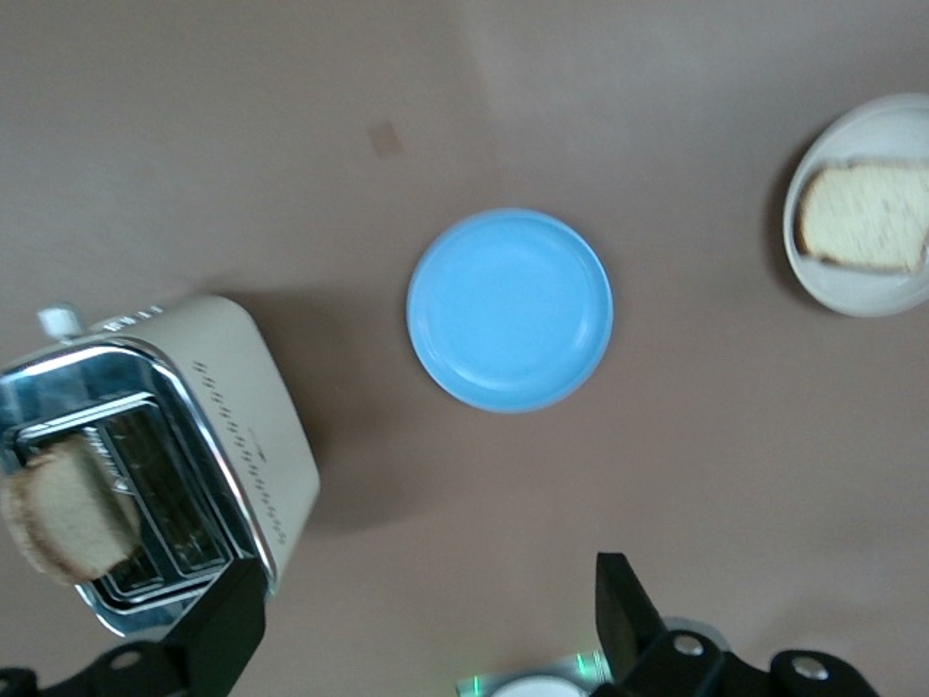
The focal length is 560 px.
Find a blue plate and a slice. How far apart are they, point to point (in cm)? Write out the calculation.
Blue plate: pixel (511, 301), depth ≈ 55.9 cm
Slice: pixel (862, 218), depth ≈ 54.2 cm
Difference in the image plane ≈ 35.0 cm
Depth difference = 55.9 − 54.2 = 1.7 cm
Total distance = √(difference in the image plane² + depth difference²) = √(35.0² + 1.7²) = 35.0 cm
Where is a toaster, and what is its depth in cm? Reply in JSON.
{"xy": [176, 395], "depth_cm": 39.3}
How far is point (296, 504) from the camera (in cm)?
51.5
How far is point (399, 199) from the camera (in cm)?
53.6
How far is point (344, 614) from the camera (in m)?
0.668
